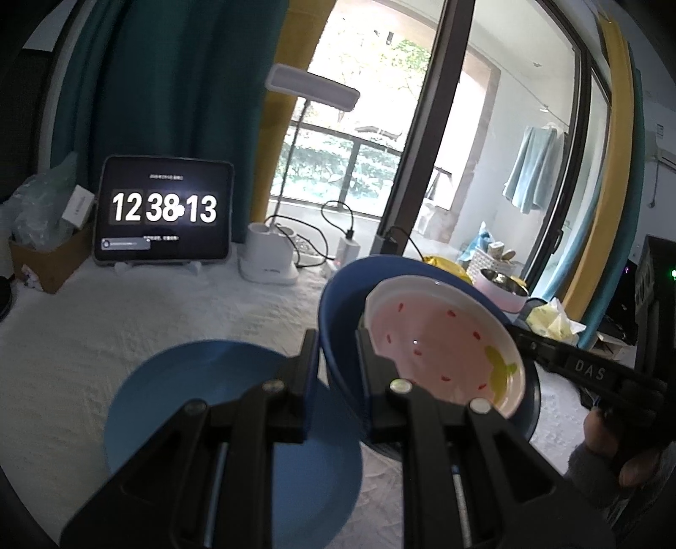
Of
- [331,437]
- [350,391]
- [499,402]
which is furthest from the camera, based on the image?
[331,437]

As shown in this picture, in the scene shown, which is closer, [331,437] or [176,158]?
[331,437]

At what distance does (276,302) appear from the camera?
376mm

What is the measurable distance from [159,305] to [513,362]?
14.97 inches

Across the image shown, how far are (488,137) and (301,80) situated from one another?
2.352 m

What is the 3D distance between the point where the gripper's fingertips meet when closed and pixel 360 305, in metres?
0.037

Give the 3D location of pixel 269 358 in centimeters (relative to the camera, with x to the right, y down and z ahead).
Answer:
(-6.0, 7.6, 21.7)

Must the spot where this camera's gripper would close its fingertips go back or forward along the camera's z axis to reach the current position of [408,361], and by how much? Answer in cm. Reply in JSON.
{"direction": "forward", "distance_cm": 4.4}

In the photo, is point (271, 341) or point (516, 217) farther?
point (516, 217)

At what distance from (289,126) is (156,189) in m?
0.252

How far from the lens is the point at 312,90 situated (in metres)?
0.322

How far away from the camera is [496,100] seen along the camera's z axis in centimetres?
167.4

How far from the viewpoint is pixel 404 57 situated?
1504 millimetres

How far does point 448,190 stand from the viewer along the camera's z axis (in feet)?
7.175

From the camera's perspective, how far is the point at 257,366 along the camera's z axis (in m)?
0.215

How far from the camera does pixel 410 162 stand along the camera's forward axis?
0.606 metres

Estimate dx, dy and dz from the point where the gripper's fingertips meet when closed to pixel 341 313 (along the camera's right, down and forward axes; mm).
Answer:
(3, -12, 14)

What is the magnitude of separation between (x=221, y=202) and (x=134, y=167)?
174 millimetres

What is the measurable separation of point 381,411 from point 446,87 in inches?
28.06

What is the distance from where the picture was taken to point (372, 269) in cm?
18.0

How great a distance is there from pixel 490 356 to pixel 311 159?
201.9cm

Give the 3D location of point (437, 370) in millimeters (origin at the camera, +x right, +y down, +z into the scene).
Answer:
(76, 72, 173)

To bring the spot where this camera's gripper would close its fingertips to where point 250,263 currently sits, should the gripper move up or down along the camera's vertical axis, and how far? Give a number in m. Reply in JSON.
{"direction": "up", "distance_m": 0.051}

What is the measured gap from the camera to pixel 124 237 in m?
0.300

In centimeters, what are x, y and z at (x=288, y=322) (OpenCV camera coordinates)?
(-6.4, 6.7, 34.4)

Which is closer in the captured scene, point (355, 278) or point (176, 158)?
point (355, 278)

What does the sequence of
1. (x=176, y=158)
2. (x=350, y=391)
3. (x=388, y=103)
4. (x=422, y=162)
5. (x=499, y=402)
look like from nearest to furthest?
1. (x=350, y=391)
2. (x=499, y=402)
3. (x=176, y=158)
4. (x=422, y=162)
5. (x=388, y=103)
